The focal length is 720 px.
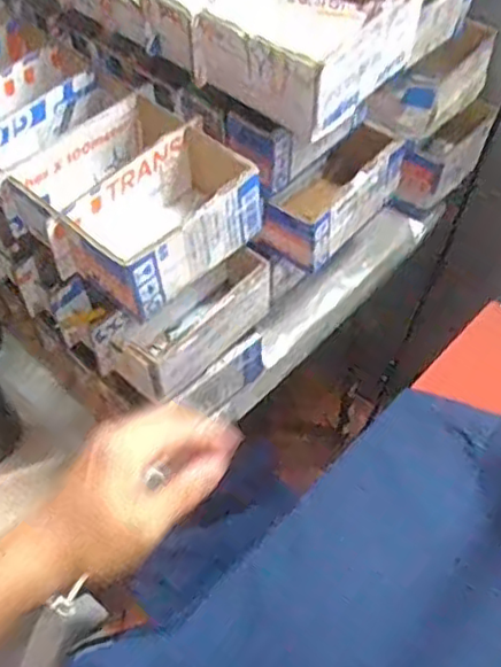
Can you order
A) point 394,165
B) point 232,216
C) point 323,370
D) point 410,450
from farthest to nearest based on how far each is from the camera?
1. point 323,370
2. point 394,165
3. point 232,216
4. point 410,450

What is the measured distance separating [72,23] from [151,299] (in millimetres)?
352

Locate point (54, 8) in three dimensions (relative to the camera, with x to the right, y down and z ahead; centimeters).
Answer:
(-20.8, -34.3, 77.1)

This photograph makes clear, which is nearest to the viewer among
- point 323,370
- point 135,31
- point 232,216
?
point 232,216

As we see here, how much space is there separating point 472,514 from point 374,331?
19.75 inches

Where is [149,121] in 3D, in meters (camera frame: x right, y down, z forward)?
(-0.098, -0.206, 0.706)

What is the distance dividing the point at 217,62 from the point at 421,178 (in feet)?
1.050

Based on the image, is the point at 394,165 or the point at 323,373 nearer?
the point at 394,165

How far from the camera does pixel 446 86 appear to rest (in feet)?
2.769

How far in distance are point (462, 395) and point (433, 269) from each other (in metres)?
0.396

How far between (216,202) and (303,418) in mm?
477

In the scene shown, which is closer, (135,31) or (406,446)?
(406,446)

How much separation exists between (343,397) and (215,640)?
21.86 inches

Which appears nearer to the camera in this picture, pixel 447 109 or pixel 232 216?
pixel 232 216

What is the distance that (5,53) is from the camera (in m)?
0.781

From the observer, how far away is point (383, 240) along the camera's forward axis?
88.4cm

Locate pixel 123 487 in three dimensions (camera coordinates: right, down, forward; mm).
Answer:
(-73, 89, 407)

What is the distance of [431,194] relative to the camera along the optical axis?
0.887m

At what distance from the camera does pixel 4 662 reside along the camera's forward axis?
72.1 cm

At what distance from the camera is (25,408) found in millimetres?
755

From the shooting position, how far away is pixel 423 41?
0.784 metres

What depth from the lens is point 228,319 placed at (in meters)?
0.669

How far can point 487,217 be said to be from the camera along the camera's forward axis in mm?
949
